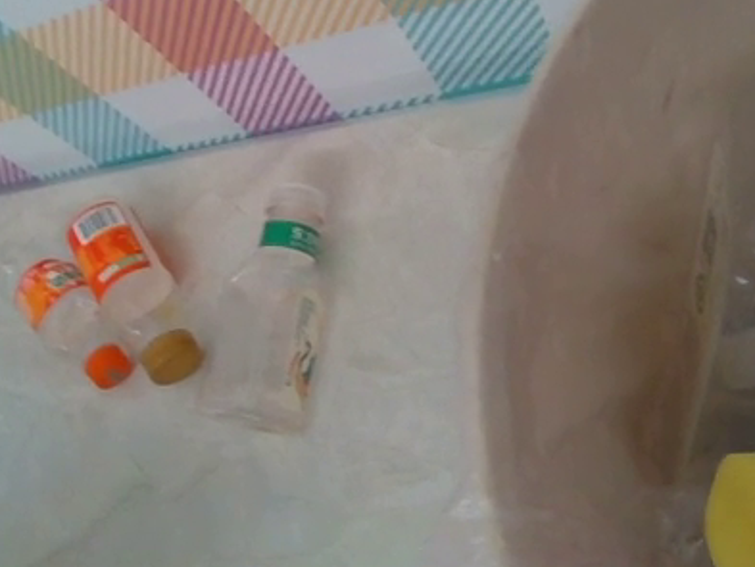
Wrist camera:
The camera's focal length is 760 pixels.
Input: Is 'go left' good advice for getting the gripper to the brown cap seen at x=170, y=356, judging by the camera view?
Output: yes
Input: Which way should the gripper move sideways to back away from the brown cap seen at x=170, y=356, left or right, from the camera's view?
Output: right
